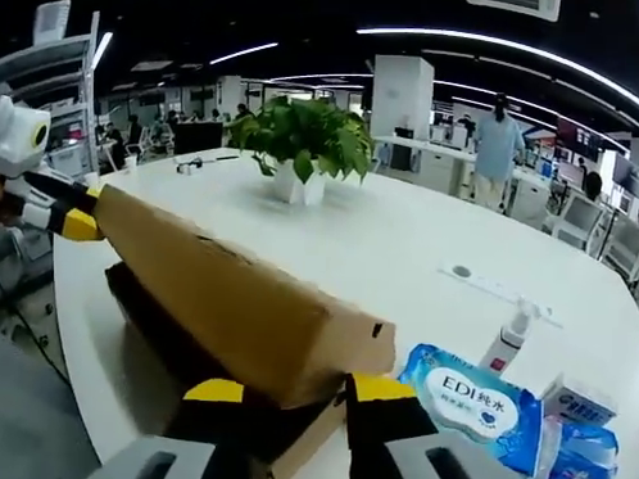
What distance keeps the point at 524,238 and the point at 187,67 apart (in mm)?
7103

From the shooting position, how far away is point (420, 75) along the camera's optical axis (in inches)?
173.21

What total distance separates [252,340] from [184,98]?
728.2cm

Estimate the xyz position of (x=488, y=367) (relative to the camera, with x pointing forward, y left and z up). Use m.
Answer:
(0.224, -0.183, -0.132)

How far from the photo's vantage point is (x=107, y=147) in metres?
3.76

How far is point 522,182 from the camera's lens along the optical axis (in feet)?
7.25

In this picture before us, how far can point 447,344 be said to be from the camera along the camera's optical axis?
309mm

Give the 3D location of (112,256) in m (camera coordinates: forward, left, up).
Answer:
(0.432, 0.419, -0.028)

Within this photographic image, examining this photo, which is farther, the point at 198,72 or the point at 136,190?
the point at 198,72

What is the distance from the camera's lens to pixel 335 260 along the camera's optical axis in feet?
1.58

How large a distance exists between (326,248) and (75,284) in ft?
1.62

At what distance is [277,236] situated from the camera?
549 mm

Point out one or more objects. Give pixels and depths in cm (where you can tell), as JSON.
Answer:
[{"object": "blue wet-wipe pack", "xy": [471, 402], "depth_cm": 18.7}, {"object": "lid", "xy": [234, 293]}, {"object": "small white bottle", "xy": [510, 338], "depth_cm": 20.4}]

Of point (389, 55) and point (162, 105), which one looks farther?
point (162, 105)

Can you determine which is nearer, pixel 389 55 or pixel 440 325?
pixel 440 325

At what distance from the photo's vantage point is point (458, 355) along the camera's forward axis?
0.958 feet

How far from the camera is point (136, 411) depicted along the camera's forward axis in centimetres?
18.3

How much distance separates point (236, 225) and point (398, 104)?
535.4cm
